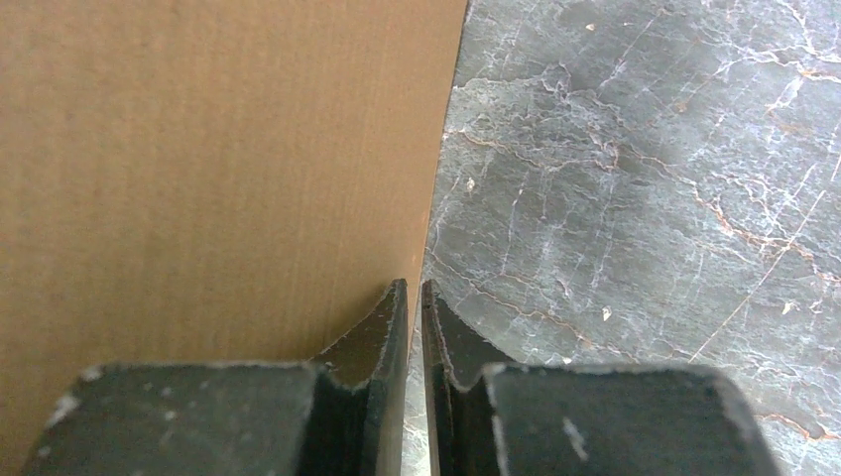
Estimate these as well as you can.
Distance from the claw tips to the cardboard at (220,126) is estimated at 91 mm.
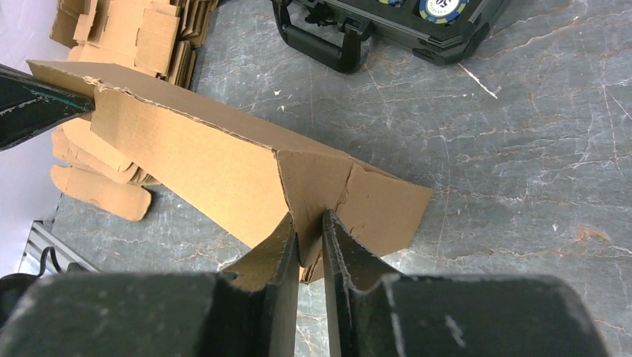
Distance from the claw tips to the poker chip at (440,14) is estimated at 234 mm.
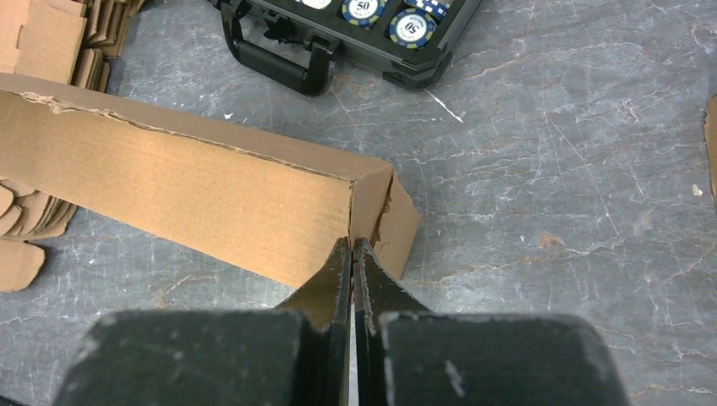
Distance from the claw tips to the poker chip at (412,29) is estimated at 253 mm.
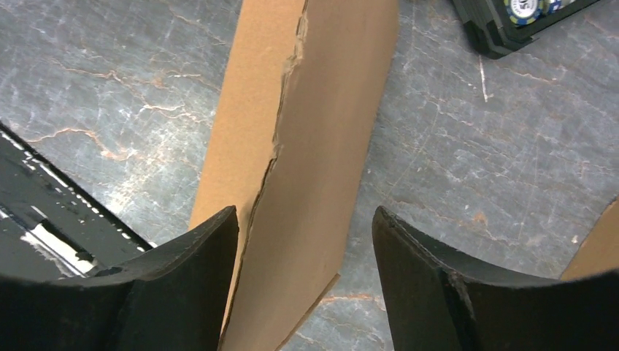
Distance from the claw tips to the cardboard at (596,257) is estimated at 396 mm.
